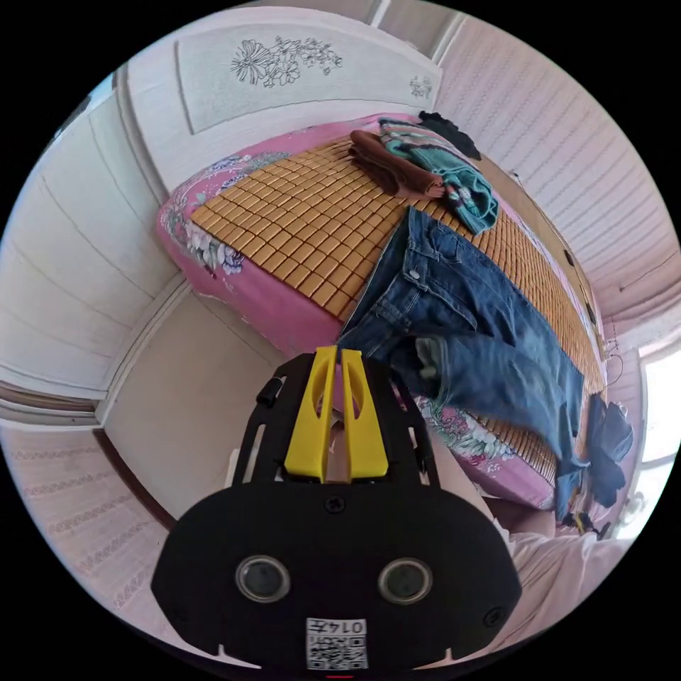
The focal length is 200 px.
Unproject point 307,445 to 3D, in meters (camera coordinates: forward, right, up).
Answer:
(0.067, -0.013, -0.036)

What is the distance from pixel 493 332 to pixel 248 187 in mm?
569

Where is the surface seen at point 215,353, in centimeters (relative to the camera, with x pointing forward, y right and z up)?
(72.1, -52.4, -2.5)

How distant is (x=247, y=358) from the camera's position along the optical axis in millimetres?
740

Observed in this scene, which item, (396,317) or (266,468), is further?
(396,317)

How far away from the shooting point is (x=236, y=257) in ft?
0.934

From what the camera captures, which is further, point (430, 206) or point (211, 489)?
point (211, 489)

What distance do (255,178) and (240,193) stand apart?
62mm

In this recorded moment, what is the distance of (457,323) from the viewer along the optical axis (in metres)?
0.302

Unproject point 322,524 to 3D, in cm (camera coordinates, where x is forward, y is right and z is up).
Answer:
(4.1, -0.6, -4.7)

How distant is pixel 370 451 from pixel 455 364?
0.224 m

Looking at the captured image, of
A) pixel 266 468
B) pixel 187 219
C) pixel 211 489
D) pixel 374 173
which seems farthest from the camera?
pixel 211 489

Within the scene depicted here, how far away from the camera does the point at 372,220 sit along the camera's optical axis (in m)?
0.346

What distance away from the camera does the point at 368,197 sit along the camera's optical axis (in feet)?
1.194

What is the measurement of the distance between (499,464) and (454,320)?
0.323 m

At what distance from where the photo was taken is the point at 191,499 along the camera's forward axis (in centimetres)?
56.6

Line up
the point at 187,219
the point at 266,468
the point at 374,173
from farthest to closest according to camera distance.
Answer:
the point at 374,173 → the point at 187,219 → the point at 266,468

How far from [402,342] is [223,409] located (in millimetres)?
736

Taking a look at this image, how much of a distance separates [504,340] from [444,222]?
1.035 feet

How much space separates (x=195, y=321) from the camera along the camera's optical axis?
731 mm

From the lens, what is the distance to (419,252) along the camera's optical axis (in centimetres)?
31.5

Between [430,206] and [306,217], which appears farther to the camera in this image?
[430,206]

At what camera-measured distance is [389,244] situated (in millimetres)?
326
